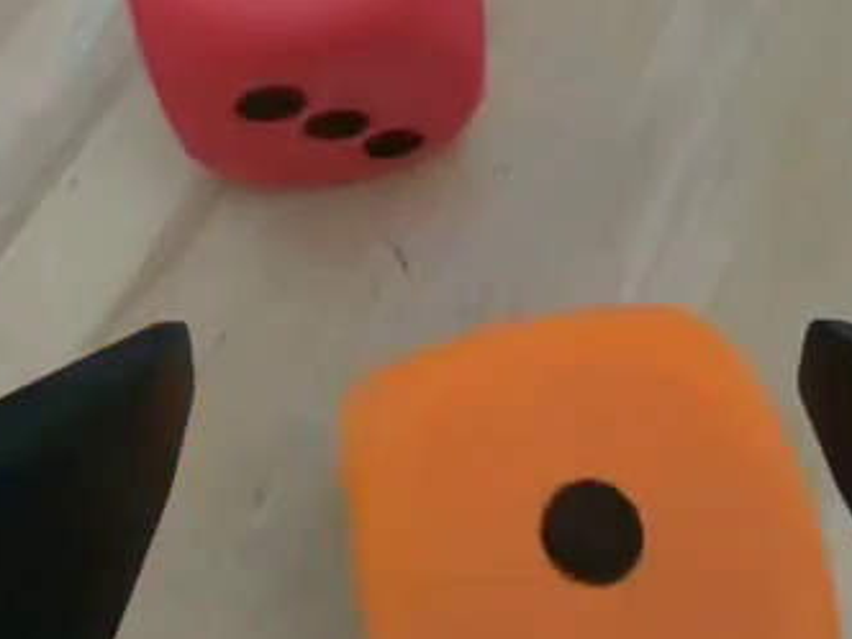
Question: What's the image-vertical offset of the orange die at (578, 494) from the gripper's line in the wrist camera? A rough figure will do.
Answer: Down 36 mm

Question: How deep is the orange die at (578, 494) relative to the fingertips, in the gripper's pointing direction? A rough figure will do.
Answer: 18 mm

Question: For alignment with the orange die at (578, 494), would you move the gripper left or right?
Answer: Right

